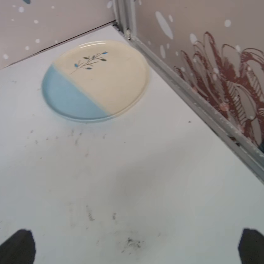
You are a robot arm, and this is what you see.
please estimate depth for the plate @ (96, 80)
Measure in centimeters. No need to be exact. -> Estimated at 40 cm.
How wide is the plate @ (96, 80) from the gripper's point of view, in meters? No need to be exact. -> 0.20 m, roughly.
